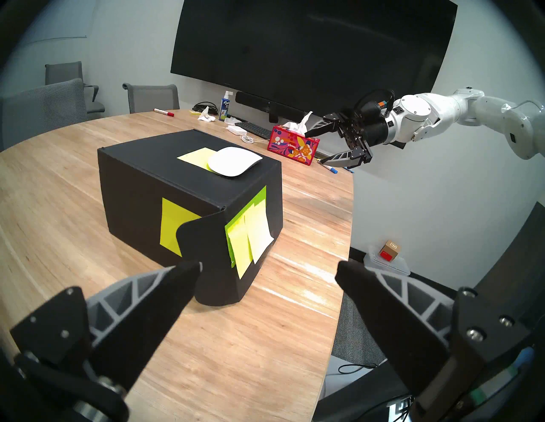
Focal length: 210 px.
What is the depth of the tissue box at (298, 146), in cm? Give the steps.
Physical span ≈ 22.4 cm
Endpoints: (270, 137), (315, 152)
Span in the image = √((315 - 270)² + (152 - 137)²) = 47 px
Depth = focal length × physical span / span in the image = 210 × 22.4 / 47 = 100.1 cm
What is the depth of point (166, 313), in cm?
8.0
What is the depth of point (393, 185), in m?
1.359
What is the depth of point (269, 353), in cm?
25.2
